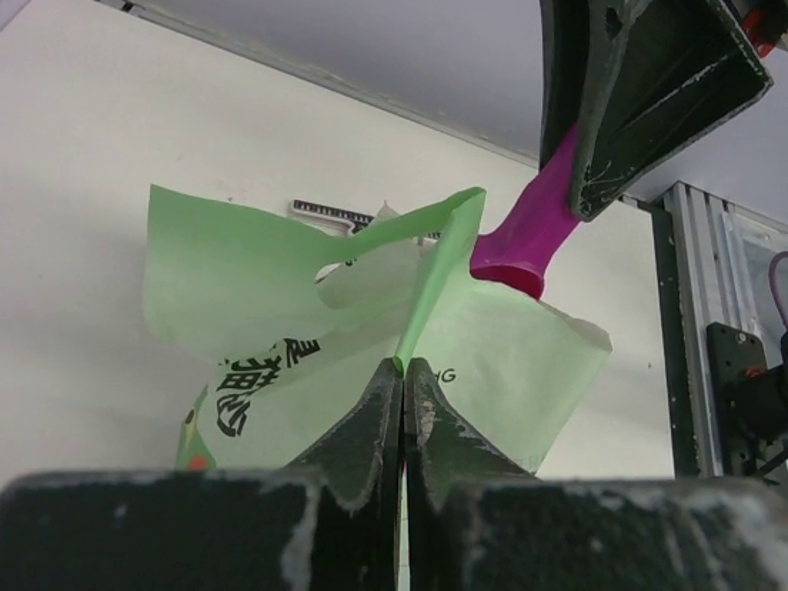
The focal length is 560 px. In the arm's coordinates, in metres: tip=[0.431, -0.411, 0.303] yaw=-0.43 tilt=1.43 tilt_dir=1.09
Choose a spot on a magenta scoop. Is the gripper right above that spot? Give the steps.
Magenta scoop: pixel (514, 253)
Spot straight below the gripper: (290, 530)
Gap right in the picture: about 0.063 m
Gap up in the picture: about 0.078 m
Picture right, in the arm's axes = (cos(yaw), sin(yaw)) = (cos(-0.43), sin(-0.43)) = (0.909, -0.417)
Picture up, in the arm's axes = (-sin(yaw), cos(yaw)) = (0.417, 0.909)
Move = gap right * picture right + gap up * picture up = 0.063 * (0.909, -0.417) + 0.078 * (0.417, 0.909) = (0.090, 0.045) m
Target = tip + move = (0.431, -0.411) + (0.090, 0.045) = (0.521, -0.366) m
Distance to move = sqrt(0.090^2 + 0.045^2) = 0.101 m
Lined up (within 0.02 m)? 0.101 >= 0.02, so no
